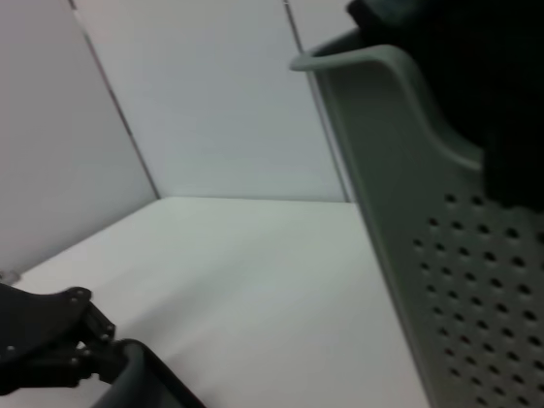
- distance from camera to pixel (216, 366): 0.40 meters.
- closer to viewer pixel (398, 256) vs pixel (275, 403): Pixel (398, 256).
- pixel (270, 103) vs pixel (487, 398) nearer: Pixel (487, 398).
- Distance (pixel (283, 28), pixel (487, 398)): 0.42 meters.
- pixel (283, 28) camera depth: 0.57 meters.
- camera-to-pixel (137, 59) distance: 0.76 meters.
- d(pixel (270, 103), pixel (216, 366)): 0.32 meters.
